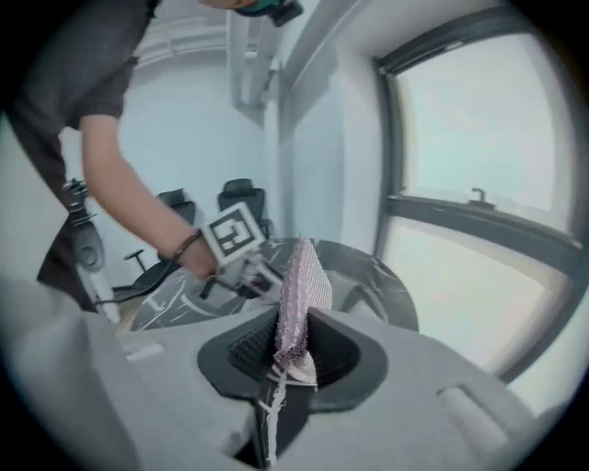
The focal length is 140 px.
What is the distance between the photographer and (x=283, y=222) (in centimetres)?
133.8

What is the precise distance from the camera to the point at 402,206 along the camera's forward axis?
1.933 feet

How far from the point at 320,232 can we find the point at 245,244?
71.8 cm

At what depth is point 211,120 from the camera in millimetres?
1102

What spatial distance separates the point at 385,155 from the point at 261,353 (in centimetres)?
86.0

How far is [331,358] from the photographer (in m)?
0.068

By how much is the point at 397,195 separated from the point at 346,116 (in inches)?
18.00

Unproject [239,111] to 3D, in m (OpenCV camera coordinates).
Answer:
(-0.622, -1.386, 1.171)

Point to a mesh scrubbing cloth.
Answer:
[303,276]

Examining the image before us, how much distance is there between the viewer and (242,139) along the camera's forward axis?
127.6cm

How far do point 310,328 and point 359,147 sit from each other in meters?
0.712

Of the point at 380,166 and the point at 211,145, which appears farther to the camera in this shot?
the point at 211,145

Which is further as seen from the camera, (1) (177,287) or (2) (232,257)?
(1) (177,287)

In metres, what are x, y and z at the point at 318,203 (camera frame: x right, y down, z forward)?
(0.146, -0.200, 0.842)

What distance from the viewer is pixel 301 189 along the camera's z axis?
109.7 centimetres

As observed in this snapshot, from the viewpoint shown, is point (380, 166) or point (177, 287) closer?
point (177, 287)

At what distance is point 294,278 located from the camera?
0.108m

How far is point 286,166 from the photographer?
4.131 ft
